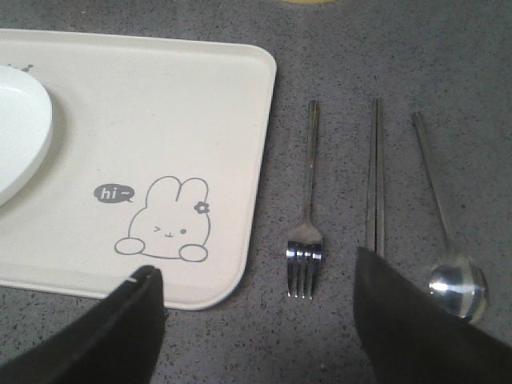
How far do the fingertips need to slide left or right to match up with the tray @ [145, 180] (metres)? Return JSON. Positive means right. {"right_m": -0.091}
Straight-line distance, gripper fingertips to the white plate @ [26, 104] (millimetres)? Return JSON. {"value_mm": 338}
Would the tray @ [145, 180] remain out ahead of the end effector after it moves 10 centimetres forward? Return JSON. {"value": true}
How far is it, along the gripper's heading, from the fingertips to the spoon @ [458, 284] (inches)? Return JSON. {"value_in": 4.9}
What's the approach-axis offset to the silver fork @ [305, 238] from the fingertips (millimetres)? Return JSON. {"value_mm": 152}
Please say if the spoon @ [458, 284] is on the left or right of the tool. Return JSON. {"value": "right"}
